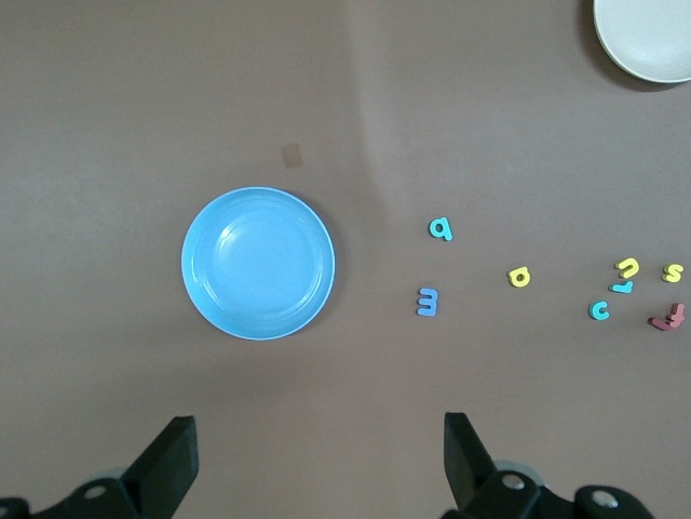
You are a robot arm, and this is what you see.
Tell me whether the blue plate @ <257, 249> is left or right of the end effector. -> left
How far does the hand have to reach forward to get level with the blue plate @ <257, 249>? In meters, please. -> 0.397 m
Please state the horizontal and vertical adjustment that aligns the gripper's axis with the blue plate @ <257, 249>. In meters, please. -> left by 0.112 m, up by 0.047 m
